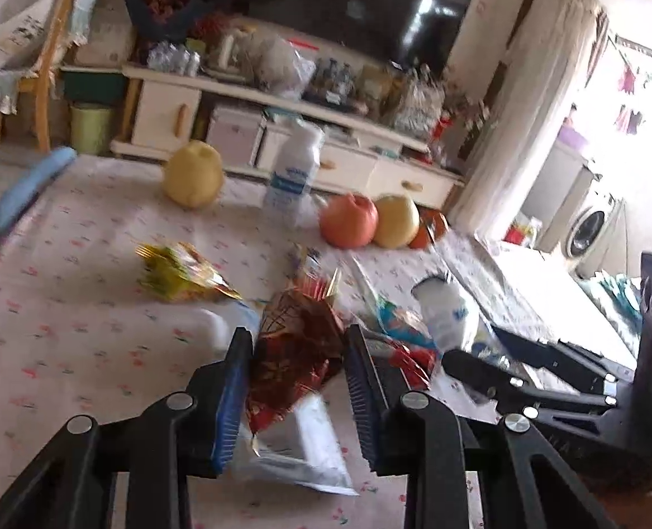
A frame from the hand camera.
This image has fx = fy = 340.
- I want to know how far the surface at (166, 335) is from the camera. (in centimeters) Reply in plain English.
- The estimated depth of the surface at (166, 335) from the camera is 25.0 cm.
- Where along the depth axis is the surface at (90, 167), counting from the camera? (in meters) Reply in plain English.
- The surface at (90, 167) lies at roughly 0.390 m from the camera.
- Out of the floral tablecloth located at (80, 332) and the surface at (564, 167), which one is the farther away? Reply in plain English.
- For the floral tablecloth located at (80, 332) versus the surface at (564, 167), the deeper object is the surface at (564, 167).
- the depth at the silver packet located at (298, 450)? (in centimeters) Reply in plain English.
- Looking through the camera, the silver packet located at (298, 450) is about 18.6 cm away.
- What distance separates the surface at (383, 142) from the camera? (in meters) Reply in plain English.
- In this image, the depth of the surface at (383, 142) is roughly 1.605 m.
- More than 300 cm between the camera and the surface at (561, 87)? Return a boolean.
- false
